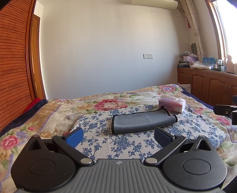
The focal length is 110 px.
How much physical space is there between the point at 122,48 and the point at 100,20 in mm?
647

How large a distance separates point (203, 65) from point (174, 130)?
1.413 meters

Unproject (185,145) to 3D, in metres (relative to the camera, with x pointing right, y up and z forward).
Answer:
(0.056, -0.036, 0.077)

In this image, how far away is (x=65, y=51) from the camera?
1589 mm

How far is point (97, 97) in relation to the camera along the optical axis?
3.488ft

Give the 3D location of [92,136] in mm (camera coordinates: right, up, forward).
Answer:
(-115, -142, 451)

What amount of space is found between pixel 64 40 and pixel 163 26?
5.945ft

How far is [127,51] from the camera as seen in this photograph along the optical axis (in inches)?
67.04

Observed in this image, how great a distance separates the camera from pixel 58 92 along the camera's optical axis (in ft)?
5.926

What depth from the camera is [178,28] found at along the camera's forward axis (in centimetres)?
158.0

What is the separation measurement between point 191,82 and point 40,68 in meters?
2.623

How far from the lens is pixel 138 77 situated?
1.855m

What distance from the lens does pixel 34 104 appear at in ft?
2.505

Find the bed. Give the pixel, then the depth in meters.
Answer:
[49, 110], 0.741 meters

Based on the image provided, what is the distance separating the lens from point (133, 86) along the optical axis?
1.895m

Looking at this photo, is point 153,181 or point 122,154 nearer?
point 153,181

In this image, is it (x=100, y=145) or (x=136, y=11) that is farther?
(x=136, y=11)

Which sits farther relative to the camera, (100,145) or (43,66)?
(43,66)
